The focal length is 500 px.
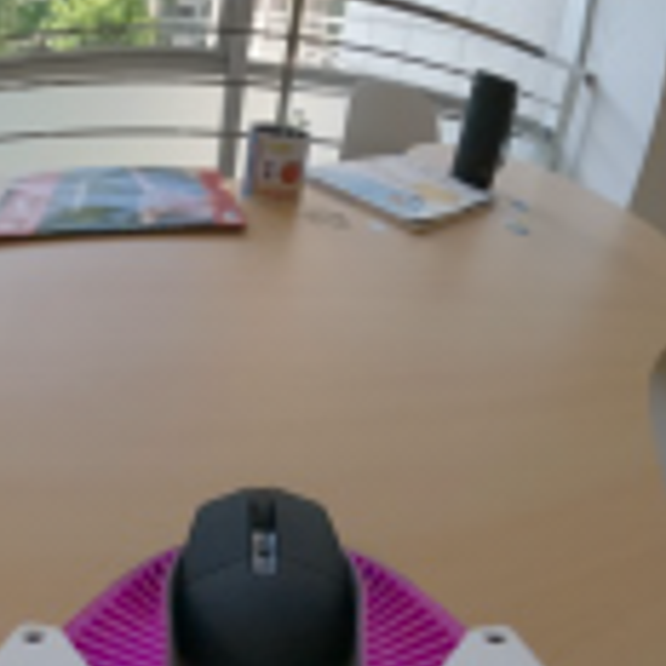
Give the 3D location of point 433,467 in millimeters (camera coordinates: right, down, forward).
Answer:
(62, 80, 293)

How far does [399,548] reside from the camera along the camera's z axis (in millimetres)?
242

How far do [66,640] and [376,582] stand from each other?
0.272 feet

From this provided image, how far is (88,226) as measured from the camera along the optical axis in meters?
0.444

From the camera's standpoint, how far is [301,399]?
12.55 inches

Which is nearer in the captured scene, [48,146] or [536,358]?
[536,358]

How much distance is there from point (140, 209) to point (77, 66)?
1518 mm

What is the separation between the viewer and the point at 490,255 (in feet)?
1.935

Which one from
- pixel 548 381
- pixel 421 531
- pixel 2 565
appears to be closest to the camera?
pixel 2 565

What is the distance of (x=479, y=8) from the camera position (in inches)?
90.27

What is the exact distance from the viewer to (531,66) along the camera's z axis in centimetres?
200.4

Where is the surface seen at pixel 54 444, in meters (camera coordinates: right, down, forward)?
(-0.153, 0.061, 0.243)

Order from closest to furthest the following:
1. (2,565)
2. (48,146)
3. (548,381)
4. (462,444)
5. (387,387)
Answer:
(2,565), (462,444), (387,387), (548,381), (48,146)

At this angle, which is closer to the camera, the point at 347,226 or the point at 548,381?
the point at 548,381

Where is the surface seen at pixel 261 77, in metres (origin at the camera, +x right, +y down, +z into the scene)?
(-0.237, -0.969, 1.709)

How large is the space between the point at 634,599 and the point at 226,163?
6.319 feet

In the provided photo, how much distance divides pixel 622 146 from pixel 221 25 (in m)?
1.708

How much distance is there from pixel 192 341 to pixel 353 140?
4.195 ft

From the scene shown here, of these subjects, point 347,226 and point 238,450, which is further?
point 347,226

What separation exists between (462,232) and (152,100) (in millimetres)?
1505

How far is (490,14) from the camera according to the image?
232.7 centimetres

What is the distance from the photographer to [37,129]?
5.074 feet

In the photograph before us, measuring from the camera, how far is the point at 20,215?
0.446 metres
